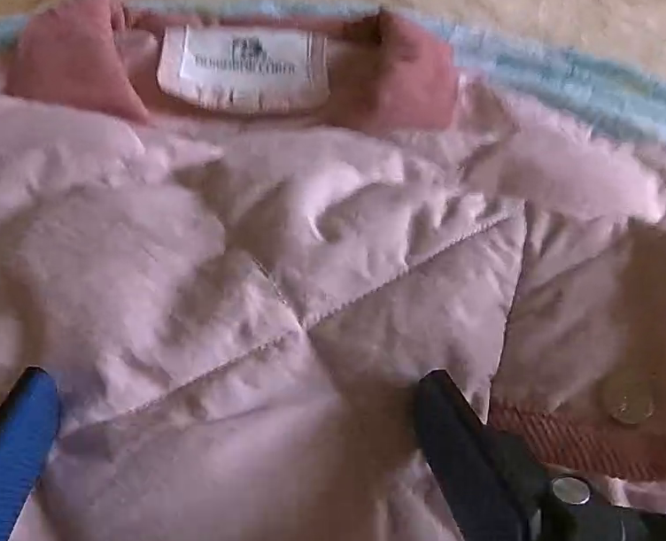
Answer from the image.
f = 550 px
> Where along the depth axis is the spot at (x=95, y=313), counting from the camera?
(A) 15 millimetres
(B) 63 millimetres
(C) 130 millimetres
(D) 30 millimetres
(C) 130 millimetres
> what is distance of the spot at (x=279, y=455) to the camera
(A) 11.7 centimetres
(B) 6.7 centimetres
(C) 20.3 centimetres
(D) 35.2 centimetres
(A) 11.7 centimetres
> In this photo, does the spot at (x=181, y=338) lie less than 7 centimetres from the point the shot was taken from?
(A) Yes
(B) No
(B) No
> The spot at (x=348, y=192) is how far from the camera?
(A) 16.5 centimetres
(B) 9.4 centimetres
(A) 16.5 centimetres
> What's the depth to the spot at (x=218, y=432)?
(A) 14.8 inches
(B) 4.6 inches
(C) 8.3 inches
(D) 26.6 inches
(B) 4.6 inches
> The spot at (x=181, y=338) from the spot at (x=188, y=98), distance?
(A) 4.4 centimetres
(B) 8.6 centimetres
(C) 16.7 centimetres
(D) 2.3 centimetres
(C) 16.7 centimetres
